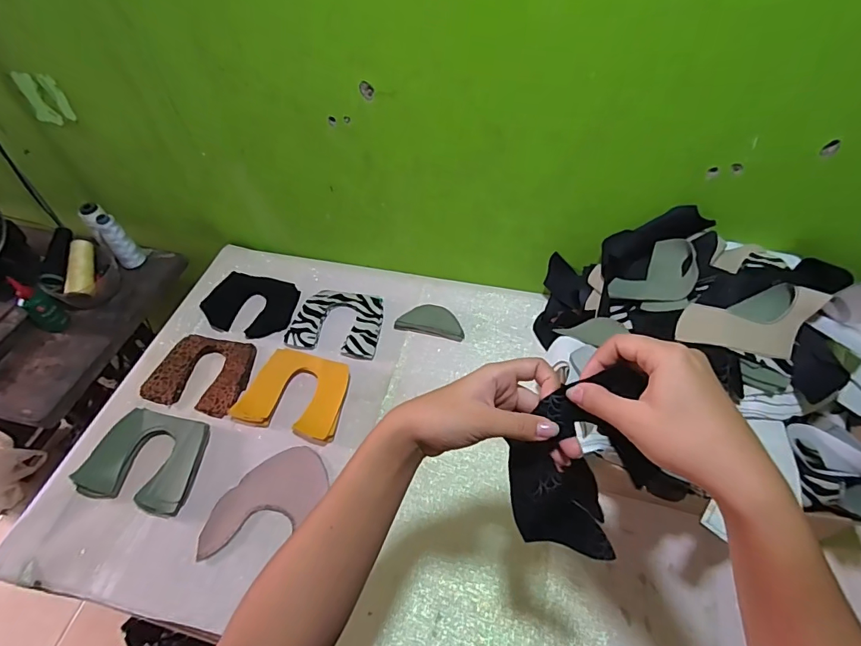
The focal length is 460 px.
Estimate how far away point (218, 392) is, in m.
0.731
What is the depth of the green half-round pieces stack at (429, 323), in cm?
78.1
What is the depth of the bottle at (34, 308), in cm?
78.3
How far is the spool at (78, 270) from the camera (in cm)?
83.5
